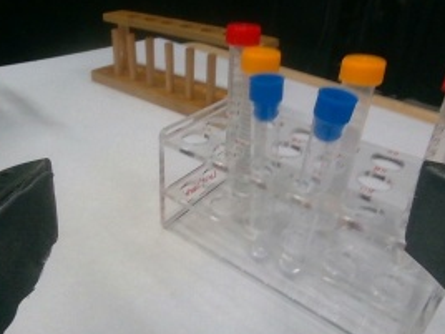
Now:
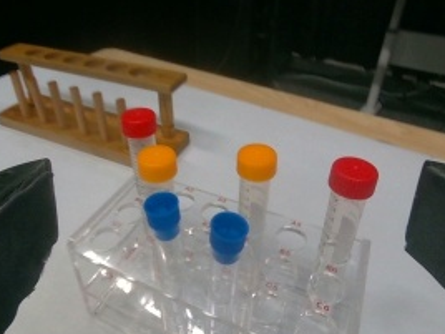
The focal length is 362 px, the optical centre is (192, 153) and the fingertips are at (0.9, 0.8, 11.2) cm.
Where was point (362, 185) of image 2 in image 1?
out of view
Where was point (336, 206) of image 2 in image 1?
out of view
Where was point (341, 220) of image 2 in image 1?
out of view
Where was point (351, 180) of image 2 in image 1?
out of view
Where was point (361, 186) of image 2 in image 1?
out of view
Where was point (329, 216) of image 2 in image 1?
[435, 138]
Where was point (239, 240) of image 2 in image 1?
[349, 105]
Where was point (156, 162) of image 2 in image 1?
[262, 53]
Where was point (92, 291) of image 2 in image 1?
[172, 194]
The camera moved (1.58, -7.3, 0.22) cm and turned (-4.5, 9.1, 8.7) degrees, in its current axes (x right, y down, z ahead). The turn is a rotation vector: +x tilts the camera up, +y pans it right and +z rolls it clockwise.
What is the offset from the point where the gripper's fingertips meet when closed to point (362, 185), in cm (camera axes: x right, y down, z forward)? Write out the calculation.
Same point in image 1: out of view, so can't triangulate
Depth ≈ 15.9 cm
Right of the camera = (x - centre x) × depth / focal length = (362 - 192) × 15.9 / 362 = 7.5 cm
Down from the camera = (y - centre y) × depth / focal length = (185 - 153) × 15.9 / 362 = 1.4 cm
Offset = (right, down, depth) - fingertips = (7.5, 1.4, 15.9) - (0.9, 0.8, 11.2) = (6.6, 0.6, 4.7) cm
If I closed now, would that point be between the fingertips? no
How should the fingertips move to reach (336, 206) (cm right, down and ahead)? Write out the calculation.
Same point in image 1: out of view, so can't triangulate
Depth ≈ 17.3 cm
Right of the camera = (x - centre x) × depth / focal length = (336 - 192) × 17.3 / 362 = 6.9 cm
Down from the camera = (y - centre y) × depth / focal length = (206 - 153) × 17.3 / 362 = 2.5 cm
Offset = (right, down, depth) - fingertips = (6.9, 2.5, 17.3) - (0.9, 0.8, 11.2) = (6.0, 1.7, 6.1) cm
If I closed now, would that point be between the fingertips? no
